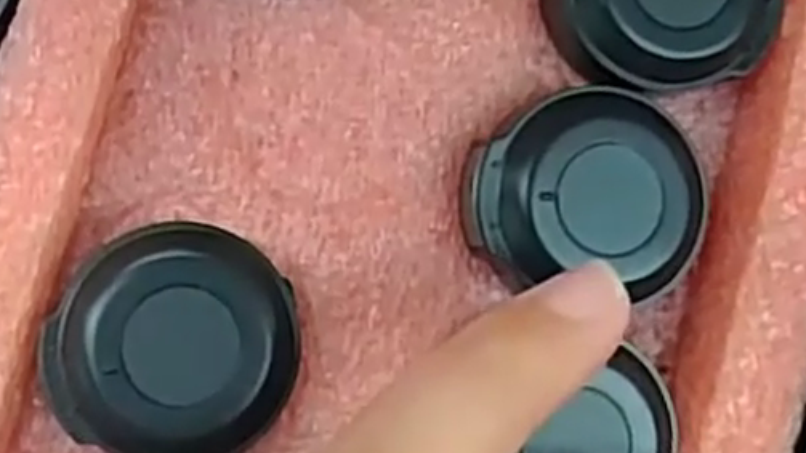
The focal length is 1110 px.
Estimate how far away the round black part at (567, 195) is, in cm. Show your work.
Edges: (459, 195), (706, 195)
Physical size ≈ 3.3 cm
Apparent size = 706 - 459 = 247 px
Depth = focal length × physical size / apparent size = 1110 × 3.3 / 247 = 14.8 cm
